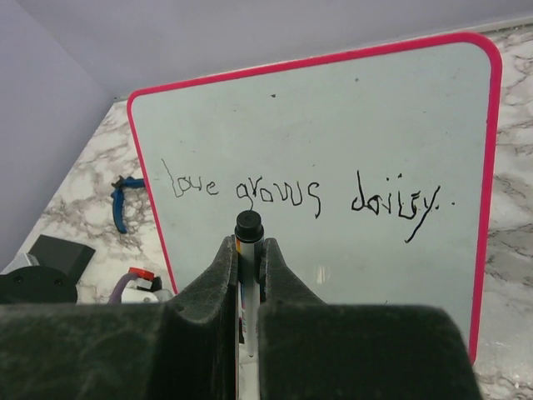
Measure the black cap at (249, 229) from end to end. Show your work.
Physical size ≈ 1.1 cm
Edges: (249, 210), (249, 242)
Size in the image = 242 - 210 = 32 px
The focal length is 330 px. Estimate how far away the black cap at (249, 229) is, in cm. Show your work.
Distance = focal length × physical size / size in the image = 330 × 1.1 / 32 = 11.3 cm
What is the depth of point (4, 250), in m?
0.722
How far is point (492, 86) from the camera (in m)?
0.202
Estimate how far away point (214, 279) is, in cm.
9.6
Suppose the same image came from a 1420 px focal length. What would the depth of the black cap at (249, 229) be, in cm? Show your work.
Distance = focal length × physical size / size in the image = 1420 × 1.1 / 32 = 48.8 cm
